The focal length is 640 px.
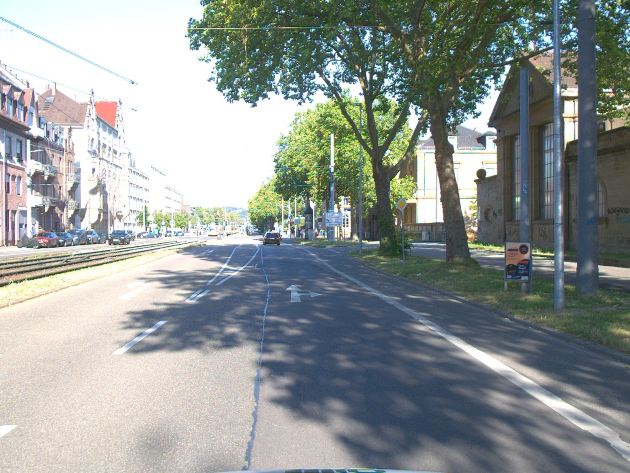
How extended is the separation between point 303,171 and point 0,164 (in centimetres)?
2972

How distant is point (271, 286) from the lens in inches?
721

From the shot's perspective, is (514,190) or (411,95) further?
(514,190)

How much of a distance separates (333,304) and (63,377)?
8.04 meters

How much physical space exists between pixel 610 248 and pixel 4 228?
5404 cm

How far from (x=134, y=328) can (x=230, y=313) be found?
2359 mm

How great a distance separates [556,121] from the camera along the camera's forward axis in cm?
1229

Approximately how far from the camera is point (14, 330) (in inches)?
373

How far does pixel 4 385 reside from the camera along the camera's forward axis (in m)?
6.27

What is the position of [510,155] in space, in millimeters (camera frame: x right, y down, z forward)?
(12705, -5035, 41640)

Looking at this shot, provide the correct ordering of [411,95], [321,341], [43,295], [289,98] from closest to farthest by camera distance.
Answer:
[321,341]
[43,295]
[289,98]
[411,95]

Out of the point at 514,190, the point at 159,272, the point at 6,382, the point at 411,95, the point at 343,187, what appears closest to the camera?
the point at 6,382

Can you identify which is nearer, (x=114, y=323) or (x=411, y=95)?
(x=114, y=323)

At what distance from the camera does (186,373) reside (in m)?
6.96

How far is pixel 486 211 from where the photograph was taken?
45.7 m

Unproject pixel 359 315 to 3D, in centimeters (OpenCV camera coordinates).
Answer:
(85, 144, 1219)

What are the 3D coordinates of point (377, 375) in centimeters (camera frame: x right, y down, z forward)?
(69, 146, 704)

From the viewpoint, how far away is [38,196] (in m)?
71.2

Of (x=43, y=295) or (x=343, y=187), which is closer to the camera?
(x=43, y=295)

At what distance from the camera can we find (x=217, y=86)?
2214cm

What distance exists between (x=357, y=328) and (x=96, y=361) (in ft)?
14.7

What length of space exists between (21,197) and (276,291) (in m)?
57.6

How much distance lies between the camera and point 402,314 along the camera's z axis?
12617mm
